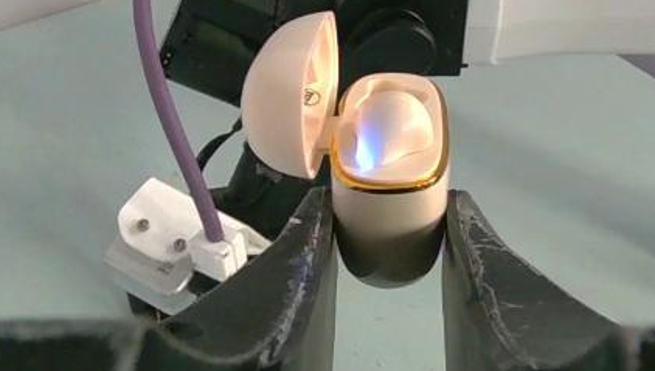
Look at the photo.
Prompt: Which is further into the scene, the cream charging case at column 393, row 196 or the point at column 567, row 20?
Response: point at column 567, row 20

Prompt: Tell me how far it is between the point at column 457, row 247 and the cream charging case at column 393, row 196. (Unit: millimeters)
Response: 16

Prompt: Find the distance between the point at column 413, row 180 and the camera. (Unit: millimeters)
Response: 120

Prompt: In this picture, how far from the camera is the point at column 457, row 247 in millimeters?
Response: 111

